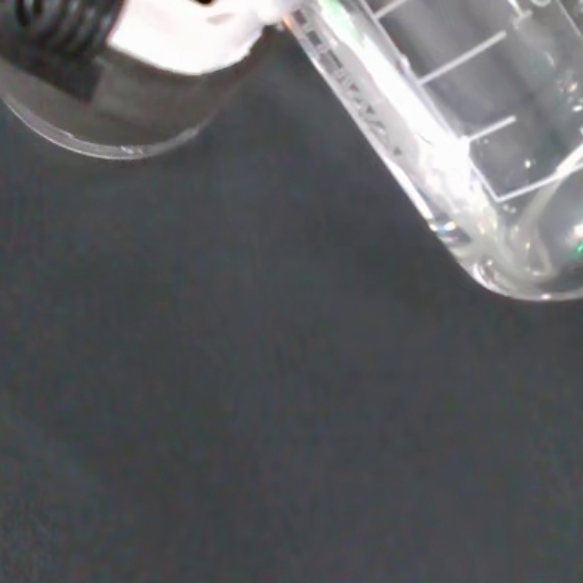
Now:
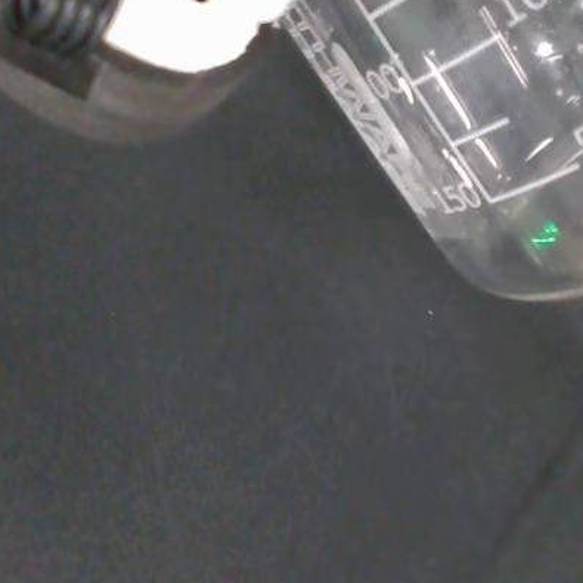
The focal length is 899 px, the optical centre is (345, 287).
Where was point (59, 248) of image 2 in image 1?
[170, 363]
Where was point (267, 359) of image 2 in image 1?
[411, 464]
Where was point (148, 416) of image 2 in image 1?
[284, 541]
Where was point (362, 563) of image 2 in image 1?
out of view
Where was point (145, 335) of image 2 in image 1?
[270, 448]
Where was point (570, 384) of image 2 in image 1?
out of view
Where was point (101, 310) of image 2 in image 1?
[220, 425]
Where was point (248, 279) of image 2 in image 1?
[376, 377]
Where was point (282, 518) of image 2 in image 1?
out of view
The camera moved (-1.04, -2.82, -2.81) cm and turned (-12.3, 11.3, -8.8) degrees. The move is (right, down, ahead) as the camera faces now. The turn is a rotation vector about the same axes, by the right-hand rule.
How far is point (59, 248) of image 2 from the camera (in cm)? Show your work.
In image 1: (170, 363)
Lens distortion: small
Corrected for the turn = (170, 363) rotated by (12.3, -11.3, 8.8) degrees = (-21, 124)
Parallax in y = 124 - 248 = -124 px
Pixels from centre = 124 - 287 = -163 px
Depth = (focal length · move down - pixels from centre · move ahead) / parallax = (899 · (-2.82) - (-163) · (-2.81)) / (-124) = (-2535.18 - 458.03) / (-124) = -2993.21 / (-124) = 24.1 cm
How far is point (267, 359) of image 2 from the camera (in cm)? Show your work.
In image 1: (411, 464)
Lens distortion: small
Corrected for the turn = (411, 464) rotated by (12.3, -11.3, 8.8) degrees = (221, 264)
Parallax in y = 264 - 359 = -95 px
Pixels from centre = 264 - 287 = -23 px
Depth = (focal length · move down - pixels from centre · move ahead) / parallax = (899 · (-2.82) - (-23) · (-2.81)) / (-95) = (-2535.18 - 64.63) / (-95) = -2599.81 / (-95) = 27.4 cm
